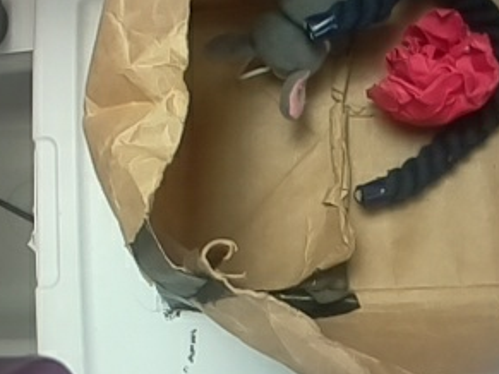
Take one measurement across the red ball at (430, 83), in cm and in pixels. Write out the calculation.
True span ≈ 5.3 cm
Opposite edges: (399, 122), (475, 31)
Span in the image = sqrt((475 - 399)^2 + (122 - 31)^2) = 119 px
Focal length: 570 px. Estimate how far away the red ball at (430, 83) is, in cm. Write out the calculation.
Depth = focal length * true span / span in the image = 570 * 5.3 / 119 = 25.4 cm
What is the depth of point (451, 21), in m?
0.27
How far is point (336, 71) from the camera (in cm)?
29.6
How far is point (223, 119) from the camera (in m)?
0.30
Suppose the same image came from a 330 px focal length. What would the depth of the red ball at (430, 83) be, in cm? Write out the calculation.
Depth = focal length * true span / span in the image = 330 * 5.3 / 119 = 14.7 cm
